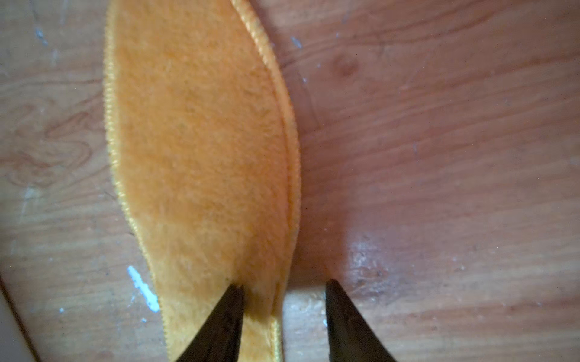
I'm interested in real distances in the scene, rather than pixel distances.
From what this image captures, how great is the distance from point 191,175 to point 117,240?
0.170 feet

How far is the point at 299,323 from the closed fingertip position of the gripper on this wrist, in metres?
0.02

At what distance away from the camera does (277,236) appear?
9.1 cm

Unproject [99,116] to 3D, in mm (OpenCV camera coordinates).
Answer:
(-80, -25, 89)

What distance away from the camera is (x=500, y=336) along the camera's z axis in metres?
0.10

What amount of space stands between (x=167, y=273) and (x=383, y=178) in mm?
108

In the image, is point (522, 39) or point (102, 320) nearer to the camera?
point (522, 39)

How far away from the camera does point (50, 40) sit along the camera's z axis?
3.31 inches

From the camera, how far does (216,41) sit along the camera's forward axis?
7.9 centimetres

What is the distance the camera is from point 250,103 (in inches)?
3.24

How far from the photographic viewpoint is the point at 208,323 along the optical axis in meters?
0.07

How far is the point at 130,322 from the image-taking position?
10.7 cm

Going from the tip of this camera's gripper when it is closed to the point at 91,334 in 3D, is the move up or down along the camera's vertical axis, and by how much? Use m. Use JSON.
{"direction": "down", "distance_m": 0.029}

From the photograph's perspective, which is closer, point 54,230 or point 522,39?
point 522,39

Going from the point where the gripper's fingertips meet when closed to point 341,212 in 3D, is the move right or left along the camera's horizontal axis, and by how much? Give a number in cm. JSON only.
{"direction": "right", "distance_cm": 2.5}

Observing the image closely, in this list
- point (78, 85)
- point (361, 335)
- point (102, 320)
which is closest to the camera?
point (361, 335)

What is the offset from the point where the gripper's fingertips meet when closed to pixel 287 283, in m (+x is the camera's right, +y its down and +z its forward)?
(0.001, -0.004, 0.000)

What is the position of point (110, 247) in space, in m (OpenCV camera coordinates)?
(-0.086, 0.033, 0.100)

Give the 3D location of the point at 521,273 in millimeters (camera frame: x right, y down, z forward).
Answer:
(108, 41, 92)

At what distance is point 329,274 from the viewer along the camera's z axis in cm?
9.7

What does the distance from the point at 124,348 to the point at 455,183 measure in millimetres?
183

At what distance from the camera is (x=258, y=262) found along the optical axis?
0.305 feet

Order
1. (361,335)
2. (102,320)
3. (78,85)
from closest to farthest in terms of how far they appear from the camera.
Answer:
(361,335)
(78,85)
(102,320)

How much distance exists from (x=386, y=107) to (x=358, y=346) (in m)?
0.08

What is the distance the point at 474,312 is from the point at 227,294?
0.12 metres

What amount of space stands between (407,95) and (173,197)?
107 millimetres

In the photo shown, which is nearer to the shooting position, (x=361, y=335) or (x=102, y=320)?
(x=361, y=335)
